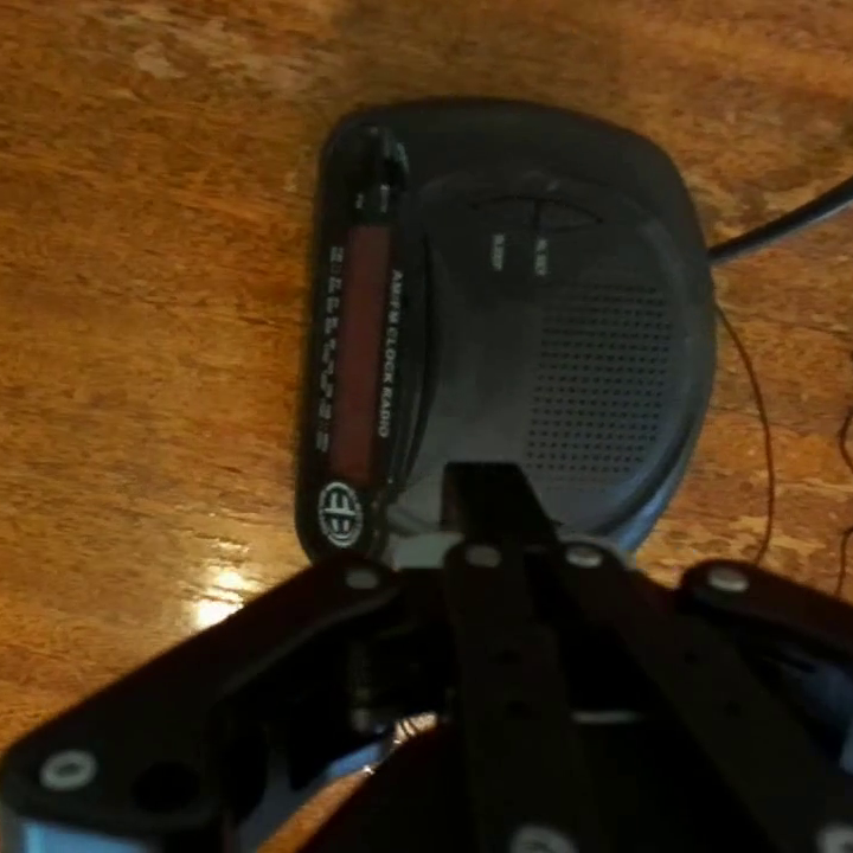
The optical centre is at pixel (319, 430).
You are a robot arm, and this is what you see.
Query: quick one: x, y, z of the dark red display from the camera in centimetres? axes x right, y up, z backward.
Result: (1.2, 3.8, -23.4)
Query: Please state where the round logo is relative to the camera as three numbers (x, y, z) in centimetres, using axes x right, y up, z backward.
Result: (0.5, -1.9, -25.0)
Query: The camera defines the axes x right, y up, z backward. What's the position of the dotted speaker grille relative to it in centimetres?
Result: (7.2, 2.7, -21.9)
